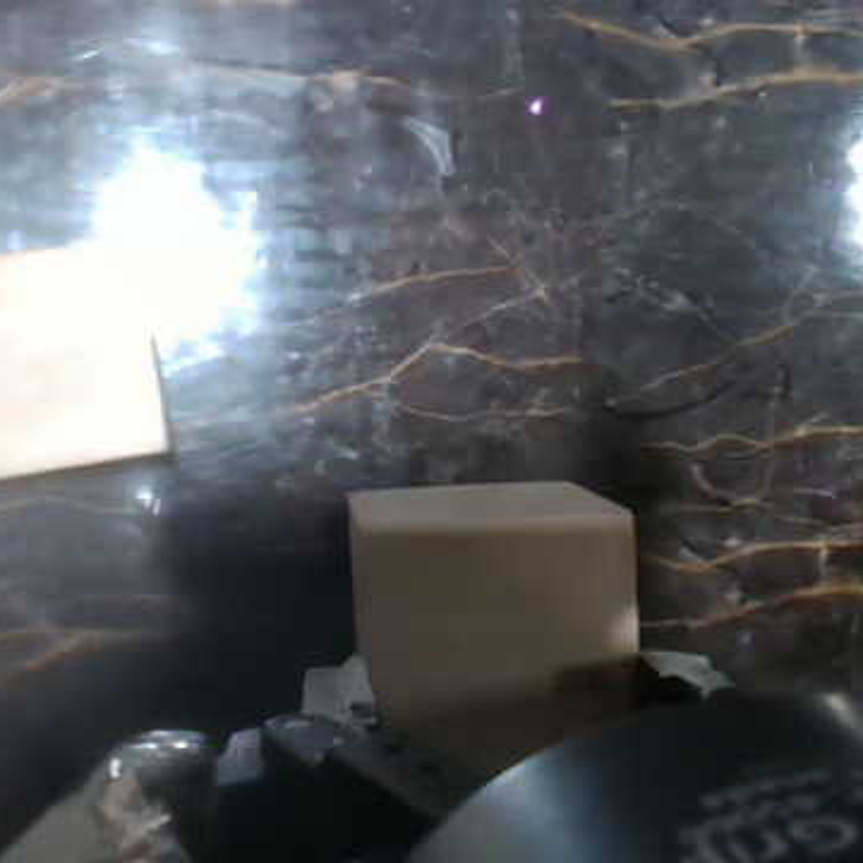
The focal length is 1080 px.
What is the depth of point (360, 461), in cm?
29.8
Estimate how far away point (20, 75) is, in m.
0.283
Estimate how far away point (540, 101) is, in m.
0.299
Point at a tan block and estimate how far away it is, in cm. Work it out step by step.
Position in the image: (46, 379)
Opposite edges: (26, 254), (61, 467)
Apparent size = √((61 - 26)² + (467 - 254)²) = 216 px
Actual size ≈ 4.7 cm
Distance from the camera = focal length · actual size / apparent size = 1080 · 4.7 / 216 = 23.5 cm
